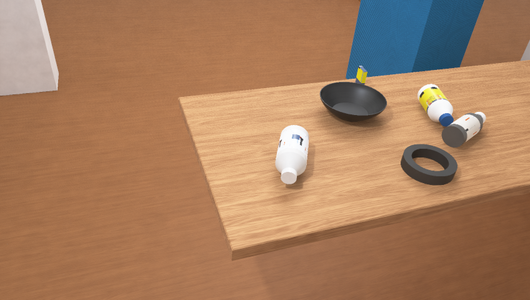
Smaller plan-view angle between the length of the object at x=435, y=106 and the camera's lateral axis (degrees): 88°
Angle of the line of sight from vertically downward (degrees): 53°
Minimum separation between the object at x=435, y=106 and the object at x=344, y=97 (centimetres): 10.8 cm
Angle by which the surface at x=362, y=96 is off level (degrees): 45°
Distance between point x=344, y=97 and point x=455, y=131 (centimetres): 28.2 cm
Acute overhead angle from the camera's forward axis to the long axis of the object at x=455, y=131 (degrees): 45°
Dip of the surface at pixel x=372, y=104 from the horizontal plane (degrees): 43°
